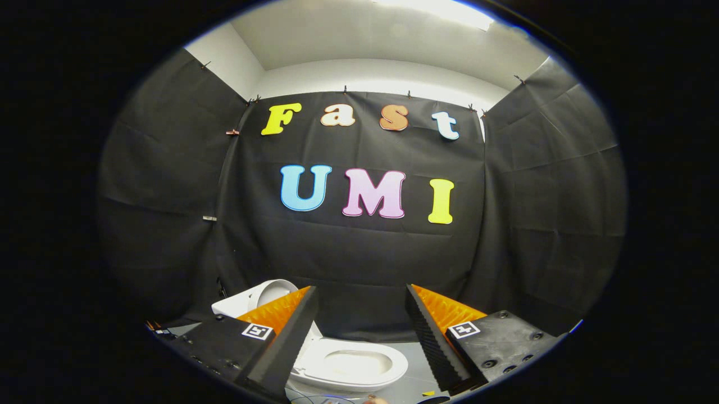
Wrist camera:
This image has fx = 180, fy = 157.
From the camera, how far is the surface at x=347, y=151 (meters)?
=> Approximately 1.138 m.
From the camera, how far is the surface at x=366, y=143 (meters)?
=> Approximately 1.150 m.
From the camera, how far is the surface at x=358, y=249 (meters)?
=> Approximately 0.990 m.
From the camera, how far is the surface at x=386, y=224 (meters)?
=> Approximately 1.007 m.
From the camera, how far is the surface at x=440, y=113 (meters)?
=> Approximately 1.209 m.
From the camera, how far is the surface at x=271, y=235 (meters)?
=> Approximately 1.031 m.
